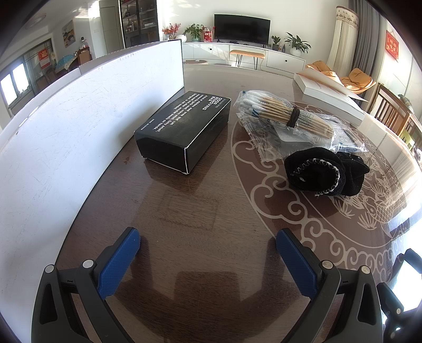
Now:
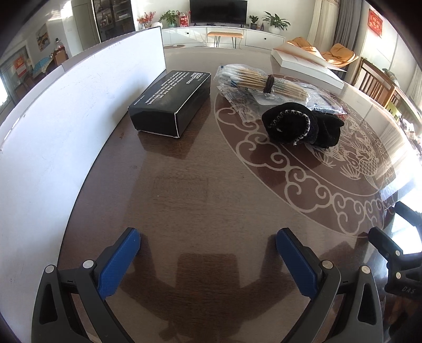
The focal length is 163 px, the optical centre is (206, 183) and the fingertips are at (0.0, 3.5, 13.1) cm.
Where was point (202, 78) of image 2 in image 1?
[221, 105]
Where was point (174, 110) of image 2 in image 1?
[184, 144]
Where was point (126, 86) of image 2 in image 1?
[136, 105]
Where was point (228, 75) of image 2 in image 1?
[250, 103]
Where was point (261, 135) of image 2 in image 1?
[280, 178]
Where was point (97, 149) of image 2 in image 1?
[99, 172]
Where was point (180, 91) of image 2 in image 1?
[194, 119]
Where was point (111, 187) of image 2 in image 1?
[109, 218]
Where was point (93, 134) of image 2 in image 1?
[95, 155]
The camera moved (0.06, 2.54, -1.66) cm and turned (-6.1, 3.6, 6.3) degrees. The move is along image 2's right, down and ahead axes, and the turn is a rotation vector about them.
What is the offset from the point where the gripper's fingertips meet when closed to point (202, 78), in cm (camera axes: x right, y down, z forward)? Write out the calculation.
Match in image 1: (221, 105)
Lens distortion: too large to triangulate
Depth by eye ≈ 17.1 cm
Right of the camera ≈ -0.5 cm
Down from the camera ≈ -12.9 cm
From the fingertips = (right, down, depth) − fingertips = (-0.5, -12.9, 17.1) − (0.0, 3.5, 13.1) = (-0.5, -16.4, 4.0) cm
Would the fingertips close on that exact spot? no
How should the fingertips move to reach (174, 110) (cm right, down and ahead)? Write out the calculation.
Match in image 1: (184, 144)
Lens distortion: too large to triangulate
Depth by eye ≈ 13.7 cm
Right of the camera ≈ -3.0 cm
Down from the camera ≈ -6.7 cm
From the fingertips = (right, down, depth) − fingertips = (-3.0, -6.7, 13.7) − (0.0, 3.5, 13.1) = (-3.0, -10.2, 0.6) cm
Would the fingertips close on that exact spot? no
